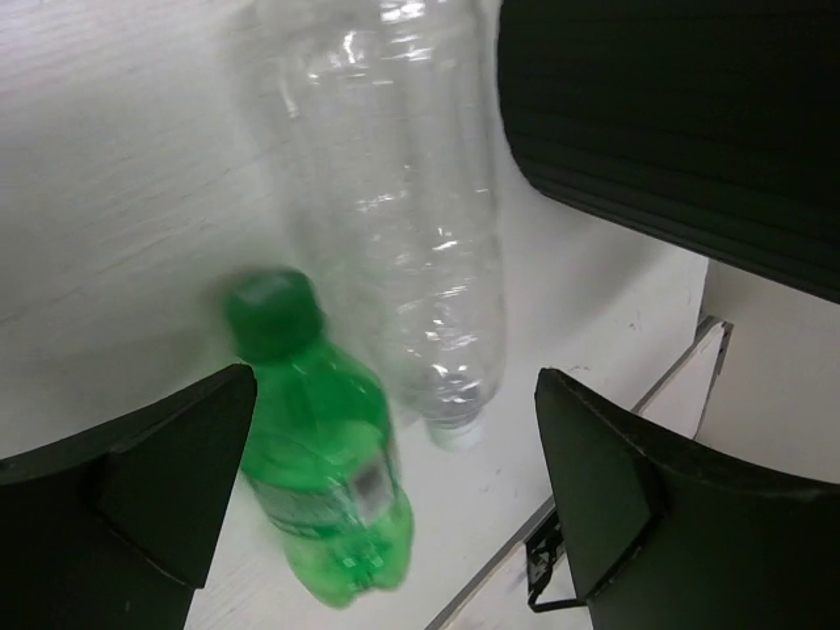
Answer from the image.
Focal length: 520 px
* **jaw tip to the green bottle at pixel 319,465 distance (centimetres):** 5.3
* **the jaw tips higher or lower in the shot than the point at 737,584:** higher
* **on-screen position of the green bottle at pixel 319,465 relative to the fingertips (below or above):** below
